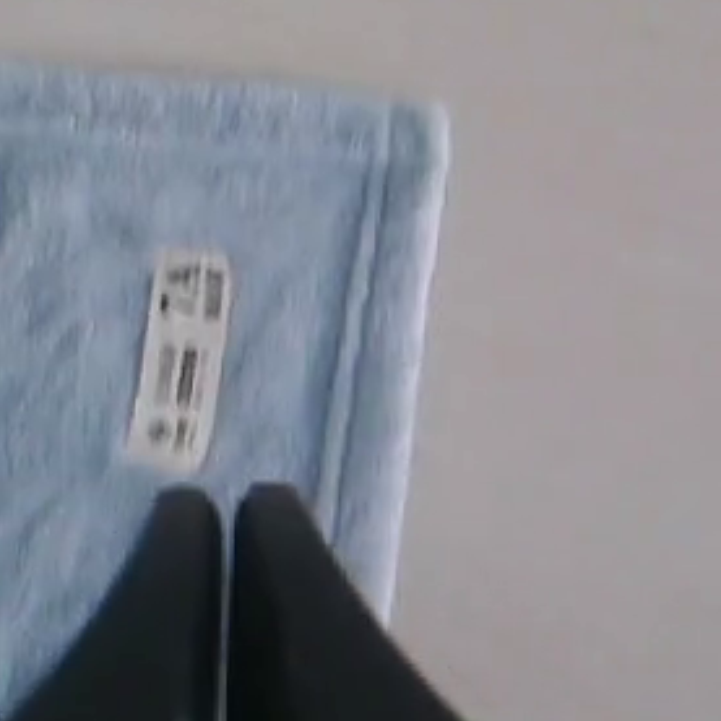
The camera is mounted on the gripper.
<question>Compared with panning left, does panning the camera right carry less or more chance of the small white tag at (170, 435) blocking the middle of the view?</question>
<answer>less</answer>
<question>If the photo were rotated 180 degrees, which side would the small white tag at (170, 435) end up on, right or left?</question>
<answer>right</answer>
